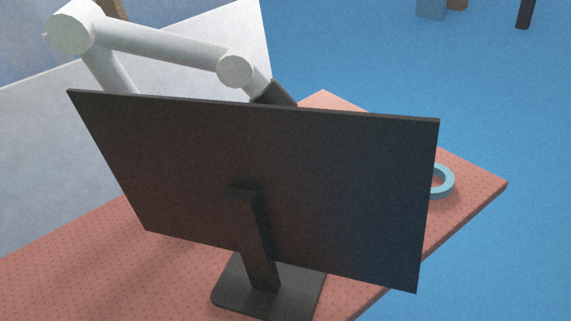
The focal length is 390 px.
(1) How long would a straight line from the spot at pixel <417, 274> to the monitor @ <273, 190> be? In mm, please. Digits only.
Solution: 267
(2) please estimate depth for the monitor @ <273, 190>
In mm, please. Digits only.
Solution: 616
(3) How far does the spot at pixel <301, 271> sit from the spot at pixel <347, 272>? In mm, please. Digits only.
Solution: 154
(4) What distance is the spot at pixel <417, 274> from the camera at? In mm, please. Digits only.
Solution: 624
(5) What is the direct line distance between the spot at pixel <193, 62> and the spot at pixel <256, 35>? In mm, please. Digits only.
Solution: 889
